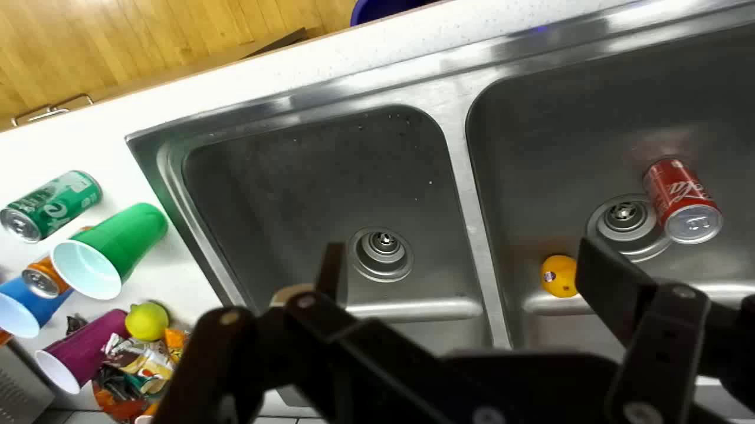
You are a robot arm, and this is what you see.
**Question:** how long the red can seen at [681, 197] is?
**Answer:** 11.4 cm

